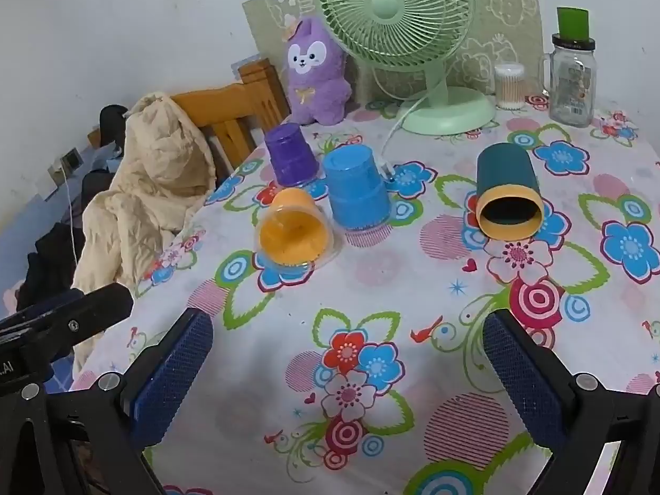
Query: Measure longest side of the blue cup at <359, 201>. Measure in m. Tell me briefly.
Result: It measures roughly 0.092 meters.
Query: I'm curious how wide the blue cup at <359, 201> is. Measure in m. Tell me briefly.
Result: I'd put it at 0.059 meters.
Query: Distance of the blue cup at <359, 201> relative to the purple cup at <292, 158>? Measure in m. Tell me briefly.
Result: approx 0.147 meters
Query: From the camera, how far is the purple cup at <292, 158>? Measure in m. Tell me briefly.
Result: 0.438 meters or so.
